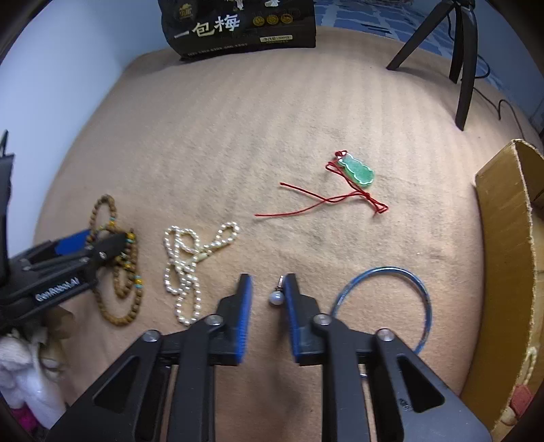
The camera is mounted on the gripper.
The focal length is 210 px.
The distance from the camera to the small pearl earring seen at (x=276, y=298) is 11.8 cm.
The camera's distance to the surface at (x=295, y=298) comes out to 9.4 cm.
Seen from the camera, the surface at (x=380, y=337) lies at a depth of 6.2 cm.
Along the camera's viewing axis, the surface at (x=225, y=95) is 19.6 cm out.
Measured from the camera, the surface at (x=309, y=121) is 16.2 cm away.
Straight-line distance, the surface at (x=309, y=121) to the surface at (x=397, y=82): 14.1 cm.
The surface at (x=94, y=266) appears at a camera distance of 11.4 cm.
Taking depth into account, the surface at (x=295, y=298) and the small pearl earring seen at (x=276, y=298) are 2.7 cm apart.
